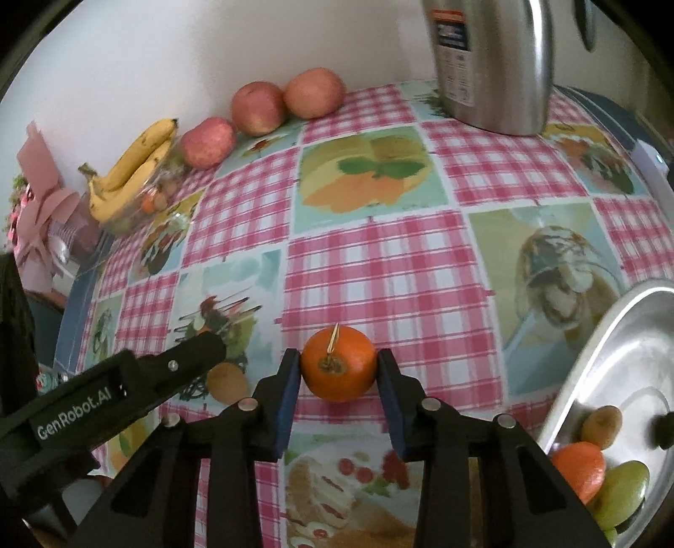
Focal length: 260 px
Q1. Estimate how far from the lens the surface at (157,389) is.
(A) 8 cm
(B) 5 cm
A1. (A) 8 cm

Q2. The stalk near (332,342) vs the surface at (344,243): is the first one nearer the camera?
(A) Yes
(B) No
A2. (A) Yes

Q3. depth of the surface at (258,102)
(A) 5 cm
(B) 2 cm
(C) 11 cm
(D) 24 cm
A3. (D) 24 cm

